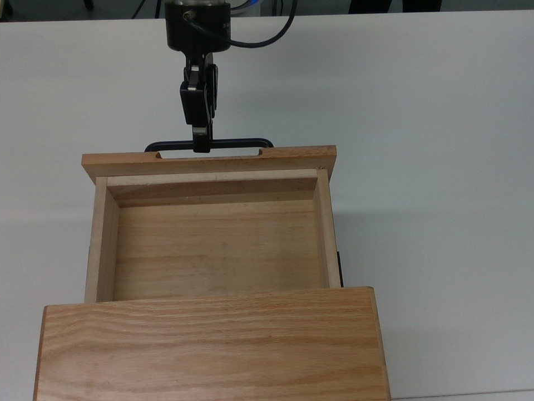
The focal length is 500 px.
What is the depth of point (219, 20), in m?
0.555
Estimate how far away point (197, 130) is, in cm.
61.4
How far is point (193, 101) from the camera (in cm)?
56.9
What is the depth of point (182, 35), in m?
0.553
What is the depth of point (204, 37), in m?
0.553
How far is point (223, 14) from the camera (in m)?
0.557
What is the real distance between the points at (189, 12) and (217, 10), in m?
0.031
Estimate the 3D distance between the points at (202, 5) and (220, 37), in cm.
6.3
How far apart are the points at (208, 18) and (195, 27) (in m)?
0.017
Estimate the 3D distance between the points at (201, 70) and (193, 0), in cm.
7.4
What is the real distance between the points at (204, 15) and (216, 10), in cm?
1.5
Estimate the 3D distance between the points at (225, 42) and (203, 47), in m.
0.030
